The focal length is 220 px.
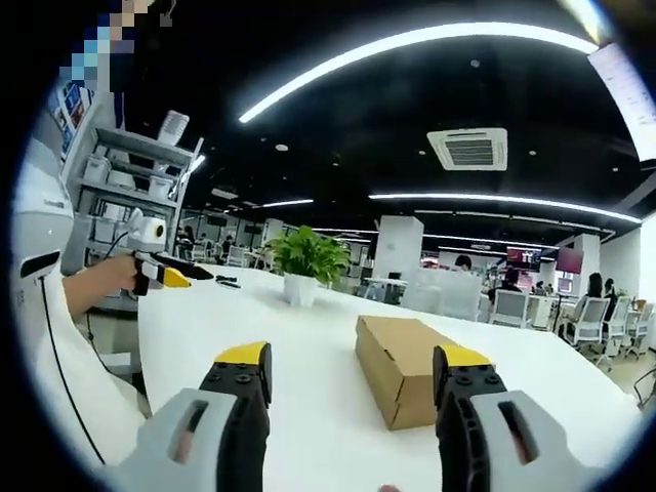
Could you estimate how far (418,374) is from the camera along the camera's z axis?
208 mm

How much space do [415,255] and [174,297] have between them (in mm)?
5094

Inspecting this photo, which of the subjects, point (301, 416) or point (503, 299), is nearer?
point (301, 416)

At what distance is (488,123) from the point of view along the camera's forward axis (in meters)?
1.71

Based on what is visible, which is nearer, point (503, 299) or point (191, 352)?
point (191, 352)

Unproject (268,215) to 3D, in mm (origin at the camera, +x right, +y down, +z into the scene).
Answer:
(-1940, -885, 5279)

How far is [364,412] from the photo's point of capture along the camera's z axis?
245 mm

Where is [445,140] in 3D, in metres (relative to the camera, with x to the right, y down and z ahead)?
(1.173, -1.256, 2.052)

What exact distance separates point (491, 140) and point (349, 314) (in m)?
2.35

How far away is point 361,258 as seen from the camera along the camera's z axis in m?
5.29

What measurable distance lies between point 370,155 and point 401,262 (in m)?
2.87

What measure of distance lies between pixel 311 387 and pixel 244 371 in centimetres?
27.8

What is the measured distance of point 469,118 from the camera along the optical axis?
1.77m

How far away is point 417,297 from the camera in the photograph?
3.898ft

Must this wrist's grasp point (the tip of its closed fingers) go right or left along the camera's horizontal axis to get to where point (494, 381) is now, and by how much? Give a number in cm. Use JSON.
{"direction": "right", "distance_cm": 4.4}

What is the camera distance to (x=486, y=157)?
2053mm

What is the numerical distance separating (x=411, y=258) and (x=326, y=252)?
4550 millimetres

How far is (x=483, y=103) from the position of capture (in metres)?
1.47

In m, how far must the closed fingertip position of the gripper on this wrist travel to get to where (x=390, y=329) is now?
0.30

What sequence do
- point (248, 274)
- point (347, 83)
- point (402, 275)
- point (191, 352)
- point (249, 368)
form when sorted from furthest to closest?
point (402, 275)
point (347, 83)
point (248, 274)
point (191, 352)
point (249, 368)

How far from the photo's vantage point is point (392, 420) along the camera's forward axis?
0.21 m

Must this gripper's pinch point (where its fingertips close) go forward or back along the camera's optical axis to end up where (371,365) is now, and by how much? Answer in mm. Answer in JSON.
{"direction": "forward", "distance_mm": 206}

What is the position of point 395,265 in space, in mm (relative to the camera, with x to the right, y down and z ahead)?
(1255, 386, 5123)

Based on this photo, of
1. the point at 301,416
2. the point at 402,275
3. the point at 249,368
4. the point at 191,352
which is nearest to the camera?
the point at 249,368

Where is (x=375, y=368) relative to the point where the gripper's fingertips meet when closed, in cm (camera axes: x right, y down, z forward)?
(4.1, 13.7, 18.2)

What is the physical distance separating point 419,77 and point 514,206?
3.52m

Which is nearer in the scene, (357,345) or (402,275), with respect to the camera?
(357,345)
